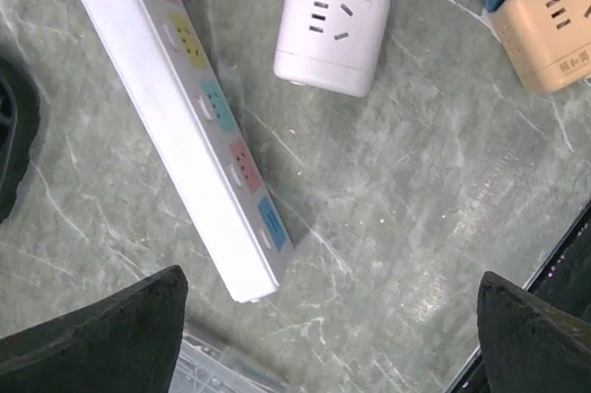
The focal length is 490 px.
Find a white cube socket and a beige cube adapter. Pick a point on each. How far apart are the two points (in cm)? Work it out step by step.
White cube socket: pixel (333, 9), depth ≈ 26.3 cm
Beige cube adapter: pixel (566, 31), depth ≈ 25.8 cm
Gap in the image plane ≈ 12.5 cm
Depth gap = 26.3 - 25.8 = 0.5 cm
Distance = √(gap in the image plane² + depth gap²) = √(12.5² + 0.5²) = 12.5 cm
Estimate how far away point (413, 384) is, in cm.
39.7
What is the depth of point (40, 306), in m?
0.40
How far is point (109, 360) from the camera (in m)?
0.10
